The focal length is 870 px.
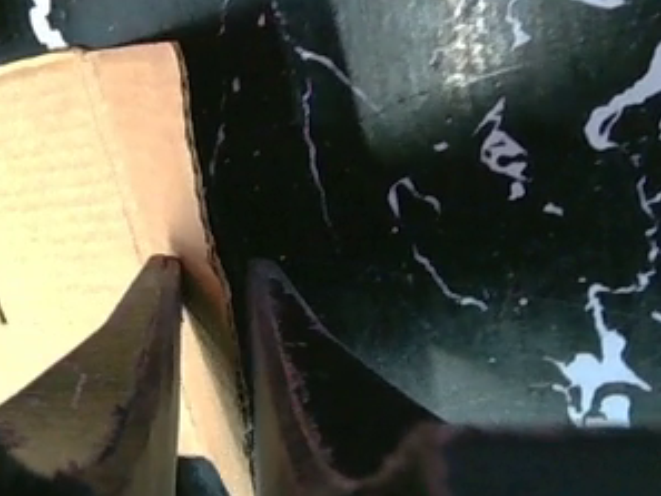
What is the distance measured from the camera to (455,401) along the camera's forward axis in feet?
0.481

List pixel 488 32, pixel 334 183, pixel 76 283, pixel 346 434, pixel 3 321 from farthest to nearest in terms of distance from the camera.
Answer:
pixel 3 321 → pixel 76 283 → pixel 334 183 → pixel 488 32 → pixel 346 434

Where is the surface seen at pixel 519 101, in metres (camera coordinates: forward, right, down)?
(0.118, 0.025, -0.020)

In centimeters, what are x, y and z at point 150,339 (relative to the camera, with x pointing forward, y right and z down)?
(10.4, -2.2, 1.1)

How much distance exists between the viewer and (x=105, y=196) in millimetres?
165

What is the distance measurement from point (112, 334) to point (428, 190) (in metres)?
0.053

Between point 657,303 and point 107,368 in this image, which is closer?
point 107,368

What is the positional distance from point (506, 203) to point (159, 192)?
0.063 metres

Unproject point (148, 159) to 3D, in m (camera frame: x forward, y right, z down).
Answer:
(0.154, -0.033, -0.016)

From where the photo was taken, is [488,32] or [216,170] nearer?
[488,32]

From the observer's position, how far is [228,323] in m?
0.158

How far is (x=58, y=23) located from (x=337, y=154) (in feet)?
0.206

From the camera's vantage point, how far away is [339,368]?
0.317 ft

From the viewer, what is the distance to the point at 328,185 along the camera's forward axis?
14.1 cm

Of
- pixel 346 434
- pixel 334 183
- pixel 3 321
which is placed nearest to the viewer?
pixel 346 434

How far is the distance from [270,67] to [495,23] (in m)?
0.038

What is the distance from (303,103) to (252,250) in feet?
0.105

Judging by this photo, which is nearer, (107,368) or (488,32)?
(107,368)

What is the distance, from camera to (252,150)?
147 mm

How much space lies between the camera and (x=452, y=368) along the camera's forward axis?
144 millimetres

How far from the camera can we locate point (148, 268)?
5.33 inches

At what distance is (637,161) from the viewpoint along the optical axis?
114mm

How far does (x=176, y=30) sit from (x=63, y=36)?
29mm
